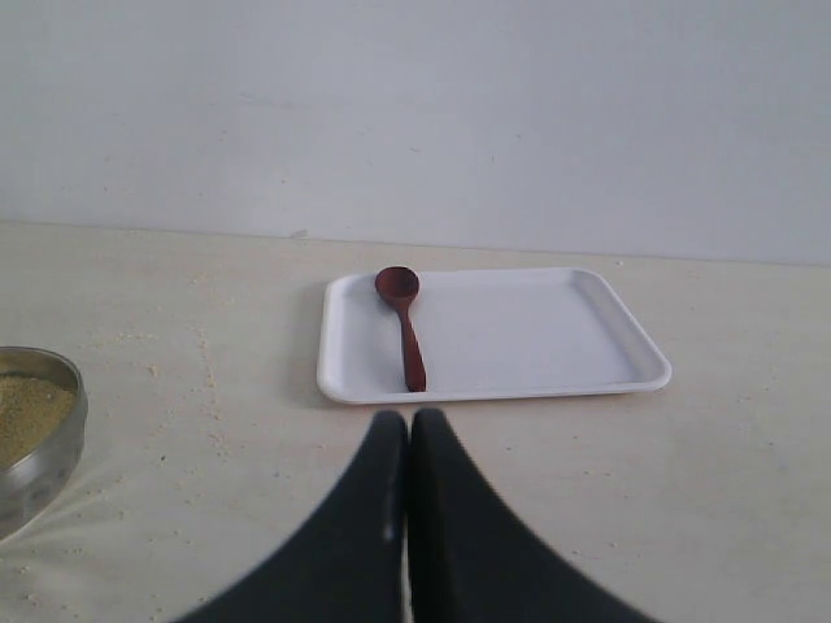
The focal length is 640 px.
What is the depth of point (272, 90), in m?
0.644
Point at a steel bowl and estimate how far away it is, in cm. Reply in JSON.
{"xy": [35, 479], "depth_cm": 32.8}
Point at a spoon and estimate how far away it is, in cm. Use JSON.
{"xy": [396, 282], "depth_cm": 59.5}
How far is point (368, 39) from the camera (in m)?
0.607
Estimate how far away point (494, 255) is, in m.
0.681
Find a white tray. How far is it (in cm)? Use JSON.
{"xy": [538, 331], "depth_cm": 54.4}
